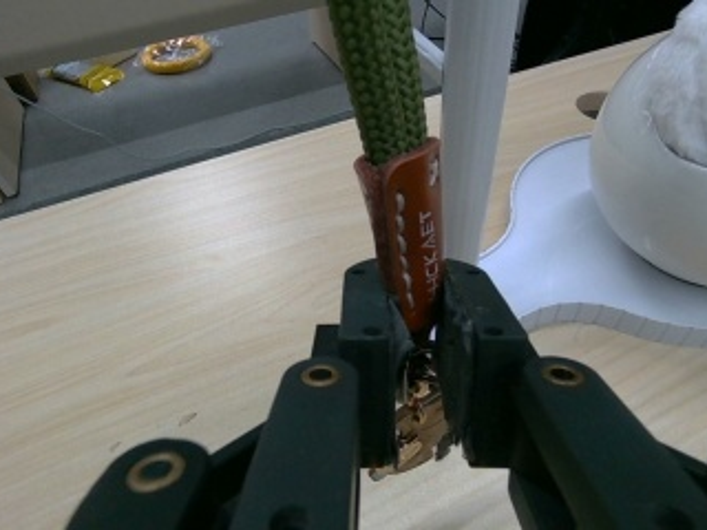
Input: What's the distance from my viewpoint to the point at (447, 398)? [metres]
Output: Maybe 0.088 m.
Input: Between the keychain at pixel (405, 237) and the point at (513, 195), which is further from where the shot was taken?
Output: Farther: the point at (513, 195)
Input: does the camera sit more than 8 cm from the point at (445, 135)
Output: Yes.
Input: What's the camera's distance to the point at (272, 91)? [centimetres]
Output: Roughly 179.7 cm from the viewpoint.
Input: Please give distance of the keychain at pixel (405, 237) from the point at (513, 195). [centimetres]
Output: I get 23.2 cm.
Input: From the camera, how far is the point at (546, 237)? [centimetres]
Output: 26.5 cm from the camera.
